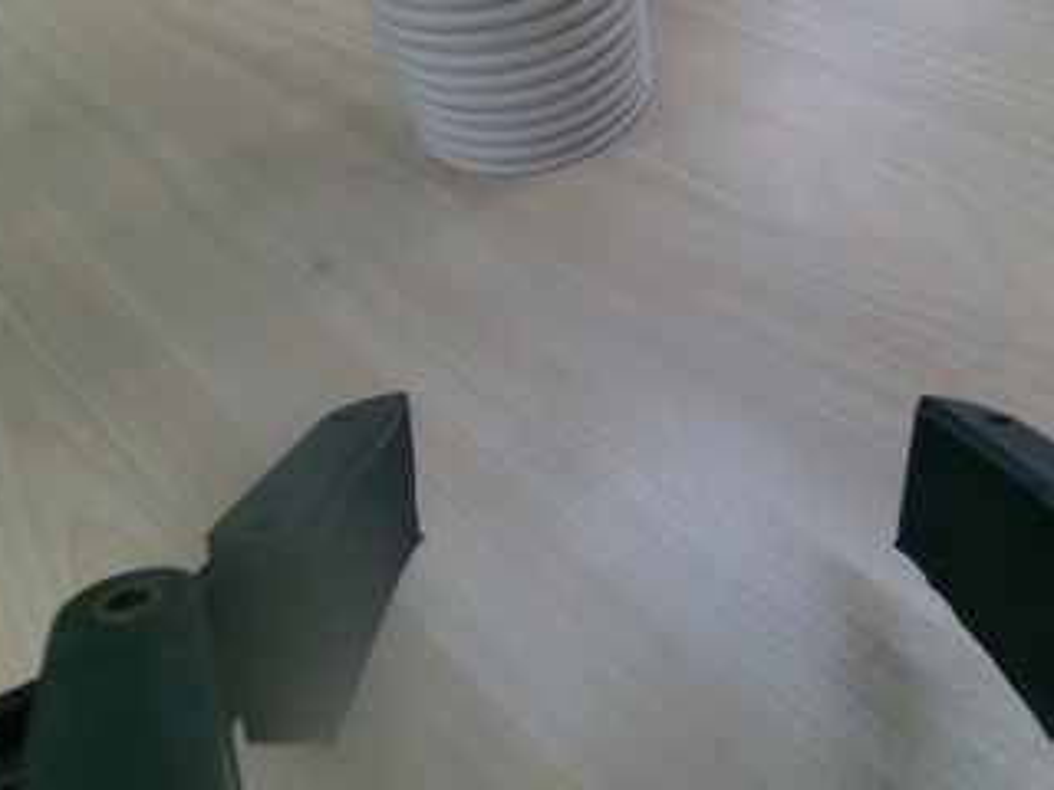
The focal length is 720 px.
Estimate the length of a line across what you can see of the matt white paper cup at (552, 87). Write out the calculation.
Real span ≈ 6.7 cm
Opposite edges: (403, 87), (650, 87)
Apparent span = 650 - 403 = 247 px
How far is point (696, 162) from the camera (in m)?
0.189
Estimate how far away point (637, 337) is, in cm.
16.0
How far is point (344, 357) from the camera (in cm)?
17.1
